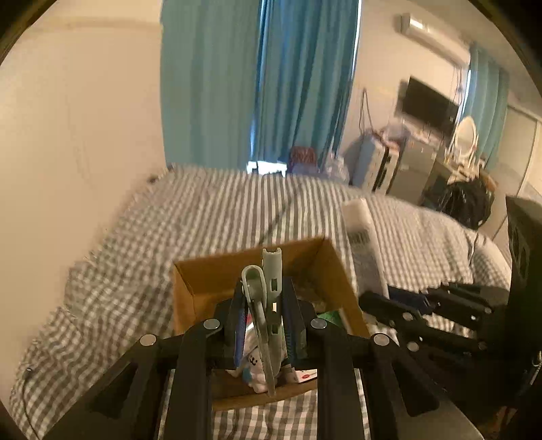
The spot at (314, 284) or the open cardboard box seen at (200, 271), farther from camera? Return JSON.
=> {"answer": "spot at (314, 284)"}
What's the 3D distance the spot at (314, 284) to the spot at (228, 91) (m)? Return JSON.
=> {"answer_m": 1.207}
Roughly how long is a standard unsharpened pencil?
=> A standard unsharpened pencil is about 19 centimetres long.
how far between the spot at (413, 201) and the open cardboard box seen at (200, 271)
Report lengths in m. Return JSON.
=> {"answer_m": 2.046}
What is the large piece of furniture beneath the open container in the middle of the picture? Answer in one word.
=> Bed
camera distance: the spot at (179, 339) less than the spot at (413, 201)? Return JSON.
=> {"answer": true}
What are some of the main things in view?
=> robot arms, cardboard box, bed, curtains, air conditioner
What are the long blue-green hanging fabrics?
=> curtains
